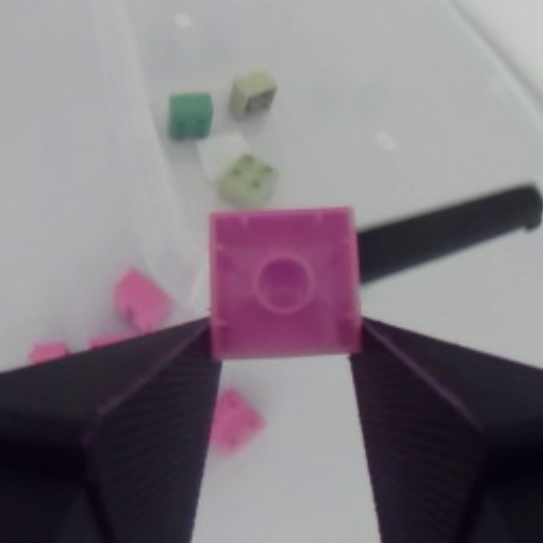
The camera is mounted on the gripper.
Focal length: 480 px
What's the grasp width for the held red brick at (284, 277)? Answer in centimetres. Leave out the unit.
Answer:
3
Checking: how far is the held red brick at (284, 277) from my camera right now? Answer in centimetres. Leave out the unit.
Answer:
10
